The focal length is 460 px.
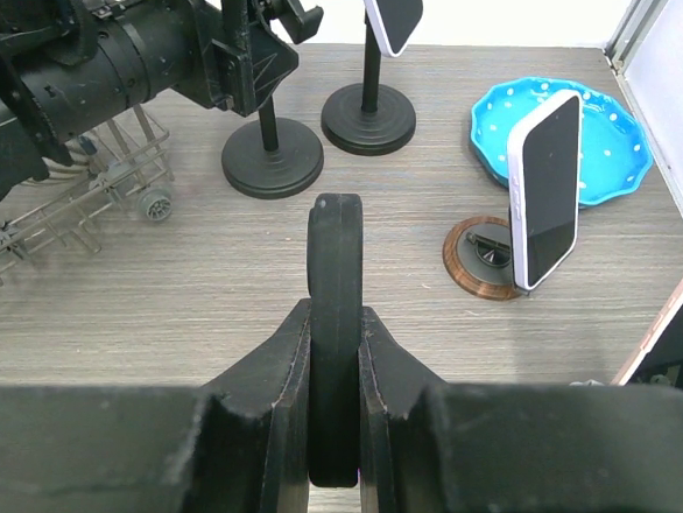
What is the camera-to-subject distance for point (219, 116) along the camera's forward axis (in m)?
0.548

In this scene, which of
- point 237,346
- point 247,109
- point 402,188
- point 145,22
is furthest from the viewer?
point 402,188

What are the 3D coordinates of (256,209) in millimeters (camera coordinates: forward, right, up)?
(473, -87, 49)

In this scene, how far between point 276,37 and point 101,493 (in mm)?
361

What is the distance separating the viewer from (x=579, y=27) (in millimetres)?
646

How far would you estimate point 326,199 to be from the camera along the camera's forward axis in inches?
4.36

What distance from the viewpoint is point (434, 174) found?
501mm

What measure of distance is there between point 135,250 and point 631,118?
55.8cm

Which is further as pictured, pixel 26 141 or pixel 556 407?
pixel 26 141

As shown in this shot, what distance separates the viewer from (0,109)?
0.224 m

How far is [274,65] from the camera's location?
0.357 m

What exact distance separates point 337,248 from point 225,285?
13.33 inches

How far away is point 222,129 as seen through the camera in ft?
1.755

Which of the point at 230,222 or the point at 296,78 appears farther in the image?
the point at 296,78

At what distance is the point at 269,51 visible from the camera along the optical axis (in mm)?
346

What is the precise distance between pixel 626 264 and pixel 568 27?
15.49 inches

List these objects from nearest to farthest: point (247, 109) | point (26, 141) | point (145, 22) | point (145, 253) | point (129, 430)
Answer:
point (129, 430) < point (26, 141) < point (145, 22) < point (247, 109) < point (145, 253)

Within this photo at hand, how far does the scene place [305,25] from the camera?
364mm

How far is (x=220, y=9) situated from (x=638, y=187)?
45.8cm

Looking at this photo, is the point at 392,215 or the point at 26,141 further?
the point at 392,215

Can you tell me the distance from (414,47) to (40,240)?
0.512 metres

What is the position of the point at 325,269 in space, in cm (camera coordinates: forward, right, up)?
(10.5, -0.4, -0.3)

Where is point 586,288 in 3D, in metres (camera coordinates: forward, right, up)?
(0.428, 0.232, -0.030)
